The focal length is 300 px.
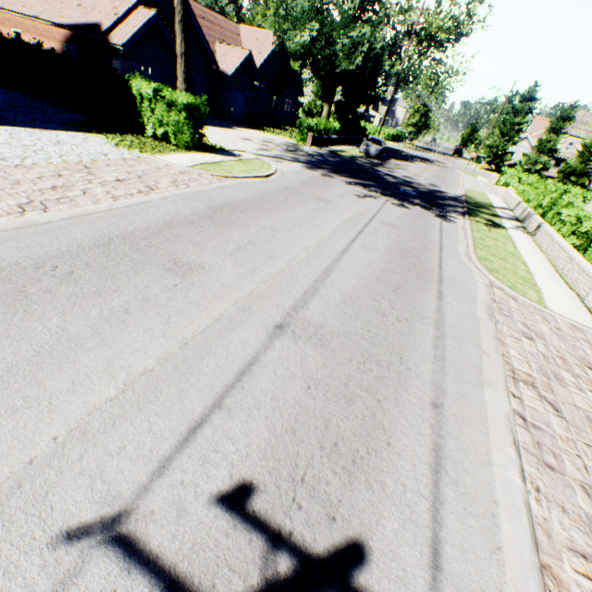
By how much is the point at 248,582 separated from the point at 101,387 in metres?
2.51

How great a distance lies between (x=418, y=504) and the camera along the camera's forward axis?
319cm

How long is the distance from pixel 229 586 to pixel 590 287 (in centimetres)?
1225

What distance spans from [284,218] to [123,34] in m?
17.3

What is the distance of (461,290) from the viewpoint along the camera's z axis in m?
7.95

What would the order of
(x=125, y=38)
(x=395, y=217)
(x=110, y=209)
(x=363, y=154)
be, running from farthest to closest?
(x=363, y=154) → (x=125, y=38) → (x=395, y=217) → (x=110, y=209)

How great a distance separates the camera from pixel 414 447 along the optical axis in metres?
3.75

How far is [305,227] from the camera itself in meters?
9.22

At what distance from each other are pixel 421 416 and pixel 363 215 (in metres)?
9.08

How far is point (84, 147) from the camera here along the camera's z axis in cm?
1073

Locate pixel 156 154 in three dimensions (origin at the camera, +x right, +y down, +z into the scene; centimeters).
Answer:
(-569, -580, 1209)

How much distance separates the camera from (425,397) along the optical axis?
450 cm

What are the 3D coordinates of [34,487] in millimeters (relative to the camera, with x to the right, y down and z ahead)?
(-2278, 1673, 2580)

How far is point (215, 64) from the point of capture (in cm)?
2436

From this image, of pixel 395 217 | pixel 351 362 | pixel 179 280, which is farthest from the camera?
pixel 395 217

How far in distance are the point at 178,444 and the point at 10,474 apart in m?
1.38

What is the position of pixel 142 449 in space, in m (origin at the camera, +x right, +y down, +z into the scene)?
(-1.56, 1.56, 3.03)

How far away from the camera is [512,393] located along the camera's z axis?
16.4 ft

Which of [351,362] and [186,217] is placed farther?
[186,217]

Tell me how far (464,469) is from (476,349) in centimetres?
287

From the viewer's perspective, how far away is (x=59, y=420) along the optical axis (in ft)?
10.1

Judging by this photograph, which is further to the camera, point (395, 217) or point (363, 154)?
point (363, 154)

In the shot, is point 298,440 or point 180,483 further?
point 298,440
